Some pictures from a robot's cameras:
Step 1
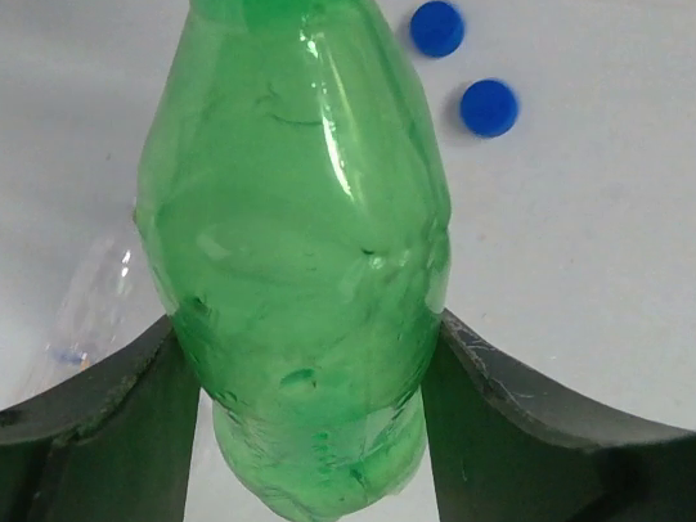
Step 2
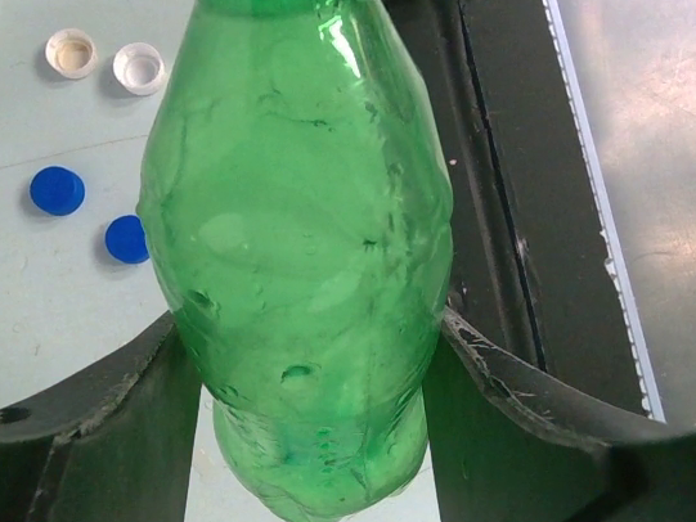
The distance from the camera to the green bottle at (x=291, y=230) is 8.4 centimeters.
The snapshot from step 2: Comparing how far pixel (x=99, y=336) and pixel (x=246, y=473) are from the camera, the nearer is pixel (x=246, y=473).
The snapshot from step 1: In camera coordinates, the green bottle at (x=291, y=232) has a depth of 8.1 centimeters.
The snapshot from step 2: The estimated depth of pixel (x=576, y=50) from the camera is 37.9 centimeters.
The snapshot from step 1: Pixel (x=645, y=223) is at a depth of 27.4 centimeters.
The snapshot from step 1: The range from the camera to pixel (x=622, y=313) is 27.7 centimeters.
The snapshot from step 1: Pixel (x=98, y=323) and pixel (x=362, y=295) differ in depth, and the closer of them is pixel (x=362, y=295).
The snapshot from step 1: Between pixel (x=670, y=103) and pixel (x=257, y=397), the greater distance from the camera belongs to pixel (x=670, y=103).
